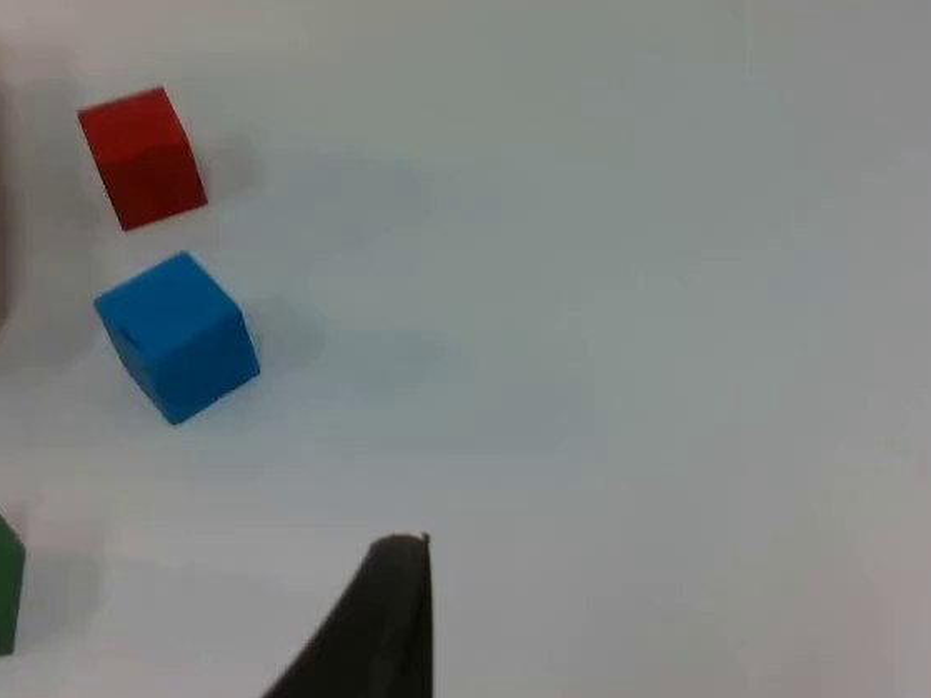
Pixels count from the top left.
longest extent of the red cube @ column 139, row 145 (mm) = 67
the red cube @ column 139, row 145 span across (mm) = 47
